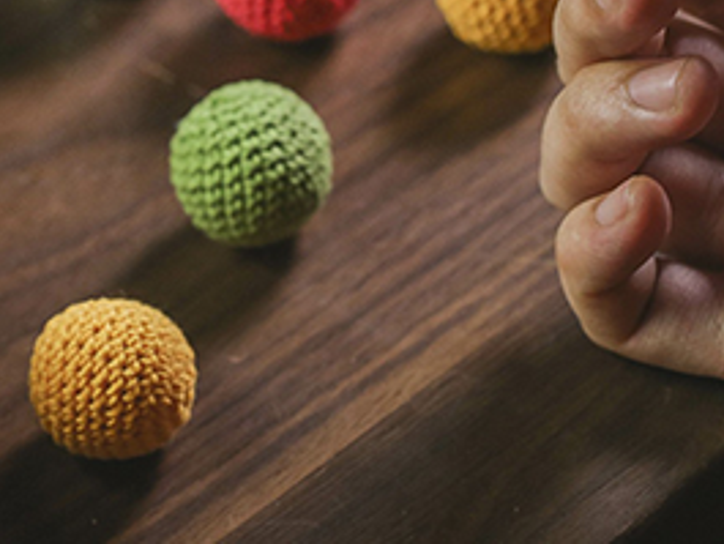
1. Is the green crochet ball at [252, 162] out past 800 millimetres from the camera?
no
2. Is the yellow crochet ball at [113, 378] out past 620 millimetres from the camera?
no
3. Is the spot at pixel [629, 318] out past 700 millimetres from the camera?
no
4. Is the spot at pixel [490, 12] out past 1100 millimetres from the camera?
no
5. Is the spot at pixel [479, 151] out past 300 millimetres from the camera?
yes
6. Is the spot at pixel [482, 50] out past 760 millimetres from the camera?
no
